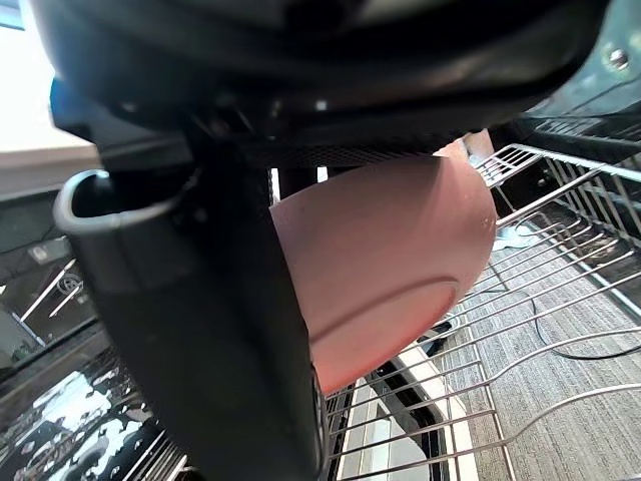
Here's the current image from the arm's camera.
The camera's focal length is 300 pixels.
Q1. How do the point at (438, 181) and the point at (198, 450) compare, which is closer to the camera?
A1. the point at (198, 450)

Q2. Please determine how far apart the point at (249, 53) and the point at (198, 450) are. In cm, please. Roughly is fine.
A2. 8 cm

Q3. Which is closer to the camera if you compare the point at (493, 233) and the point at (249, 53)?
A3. the point at (249, 53)

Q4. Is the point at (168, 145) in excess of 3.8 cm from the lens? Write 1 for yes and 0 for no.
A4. 1

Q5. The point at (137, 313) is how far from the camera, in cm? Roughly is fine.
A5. 5 cm

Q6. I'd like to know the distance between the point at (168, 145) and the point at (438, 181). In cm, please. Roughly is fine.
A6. 7 cm

